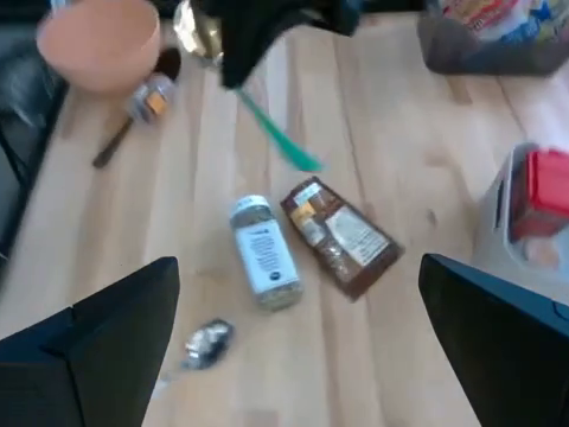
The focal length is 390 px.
**Question:** To separate the spice jar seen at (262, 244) from the brown packet seen at (357, 249) by inserting the gripper between them, on which side of the brown packet seen at (357, 249) does it enter in the image, left or right?
**Answer:** left

**Question:** Does nudging the spice jar on its left side, as the camera sees it, move it farther or closer, relative to the brown packet seen at (357, 249)?
**Answer:** closer

